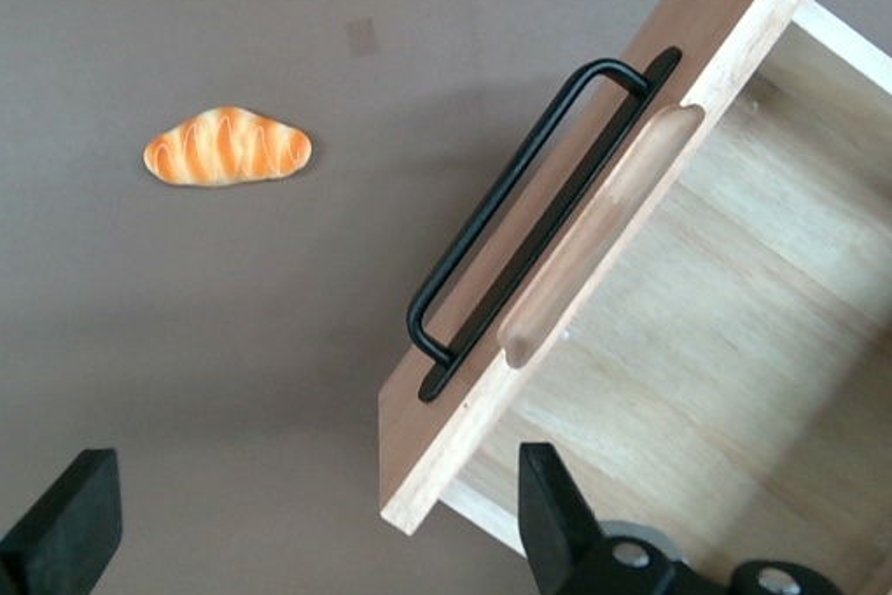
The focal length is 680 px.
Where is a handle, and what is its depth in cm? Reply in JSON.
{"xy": [642, 84], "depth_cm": 31.5}
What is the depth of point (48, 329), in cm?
59.7
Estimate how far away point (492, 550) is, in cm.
61.1
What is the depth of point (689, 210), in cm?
37.8
